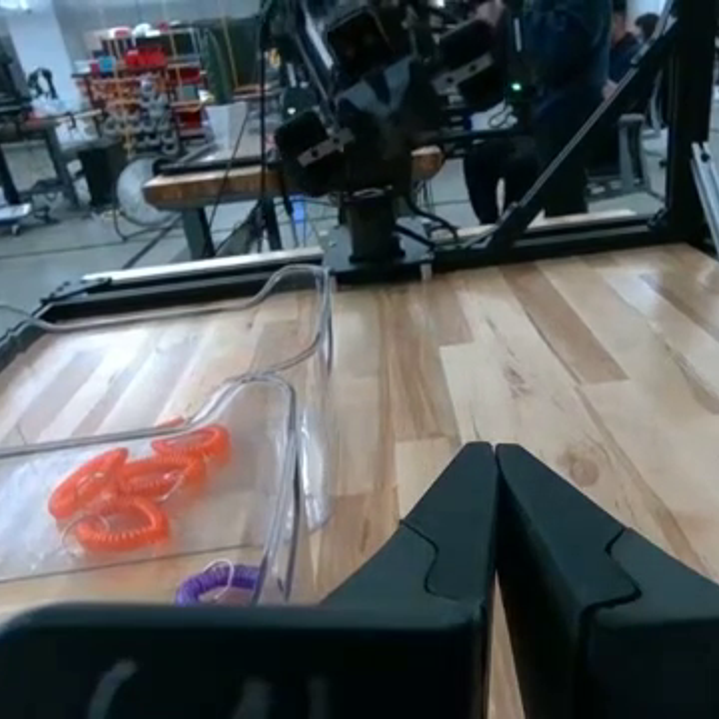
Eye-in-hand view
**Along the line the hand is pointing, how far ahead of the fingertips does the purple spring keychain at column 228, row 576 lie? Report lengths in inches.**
around 6.7 inches

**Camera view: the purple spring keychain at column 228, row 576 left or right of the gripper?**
left

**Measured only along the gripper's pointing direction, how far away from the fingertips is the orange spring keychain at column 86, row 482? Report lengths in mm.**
around 258 millimeters

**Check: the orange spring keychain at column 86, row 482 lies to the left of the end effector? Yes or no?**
yes

